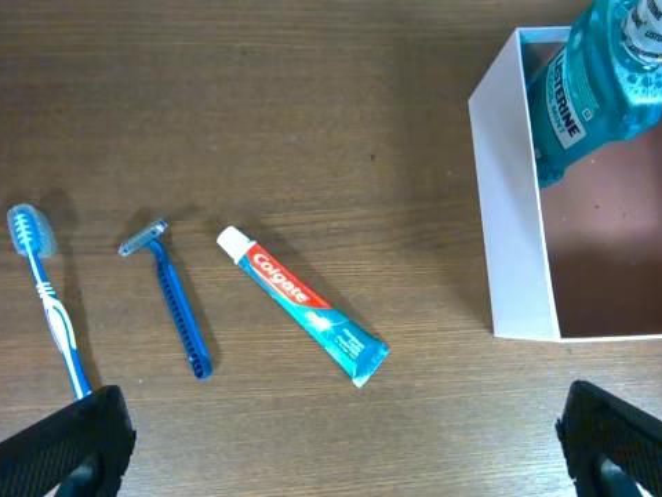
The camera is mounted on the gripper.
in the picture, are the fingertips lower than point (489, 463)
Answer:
no
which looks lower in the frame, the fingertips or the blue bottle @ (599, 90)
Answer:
the fingertips
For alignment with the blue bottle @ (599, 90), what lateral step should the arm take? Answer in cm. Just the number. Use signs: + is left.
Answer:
-13.2
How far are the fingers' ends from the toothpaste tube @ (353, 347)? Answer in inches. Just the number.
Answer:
8.8
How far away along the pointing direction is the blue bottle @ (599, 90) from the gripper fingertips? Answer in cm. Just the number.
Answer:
17.8
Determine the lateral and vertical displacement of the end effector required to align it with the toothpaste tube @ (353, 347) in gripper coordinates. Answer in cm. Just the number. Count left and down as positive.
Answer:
(-0.3, 12.8)
